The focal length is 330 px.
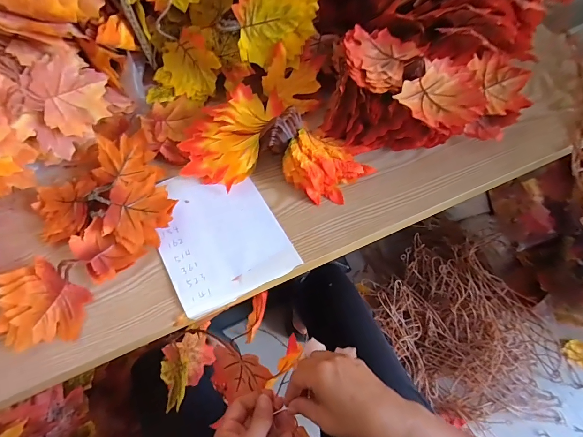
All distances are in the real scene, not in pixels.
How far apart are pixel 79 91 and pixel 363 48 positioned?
0.345 meters

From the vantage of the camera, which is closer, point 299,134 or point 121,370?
point 299,134

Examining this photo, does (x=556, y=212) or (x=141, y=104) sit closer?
(x=141, y=104)

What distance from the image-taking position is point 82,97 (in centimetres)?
38.4

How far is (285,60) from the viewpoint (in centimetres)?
44.2

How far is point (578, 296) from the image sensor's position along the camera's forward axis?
3.130 ft

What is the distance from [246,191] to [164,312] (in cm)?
17.2

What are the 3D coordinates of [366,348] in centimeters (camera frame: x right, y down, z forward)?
(12.7, 22.7, 58.9)

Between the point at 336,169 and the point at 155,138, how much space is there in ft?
0.789

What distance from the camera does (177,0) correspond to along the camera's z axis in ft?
1.368

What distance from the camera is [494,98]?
45.4 cm

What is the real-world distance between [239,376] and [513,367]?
2.888ft

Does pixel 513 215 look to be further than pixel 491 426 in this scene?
Yes

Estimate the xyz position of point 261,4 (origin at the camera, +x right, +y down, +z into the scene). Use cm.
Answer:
(-3.9, -26.4, 41.0)

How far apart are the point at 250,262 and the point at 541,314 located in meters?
1.013

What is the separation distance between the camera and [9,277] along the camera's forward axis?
0.340 m

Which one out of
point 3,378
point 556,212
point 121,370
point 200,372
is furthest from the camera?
point 556,212

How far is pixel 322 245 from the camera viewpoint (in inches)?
15.35

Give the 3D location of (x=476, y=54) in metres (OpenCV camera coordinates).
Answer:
(0.243, -0.219, 0.461)

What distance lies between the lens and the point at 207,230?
396 millimetres

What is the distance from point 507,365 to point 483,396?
0.356 feet

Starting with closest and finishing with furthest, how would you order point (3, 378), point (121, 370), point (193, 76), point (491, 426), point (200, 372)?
point (3, 378)
point (193, 76)
point (200, 372)
point (121, 370)
point (491, 426)

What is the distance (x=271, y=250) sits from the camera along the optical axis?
38.7 centimetres
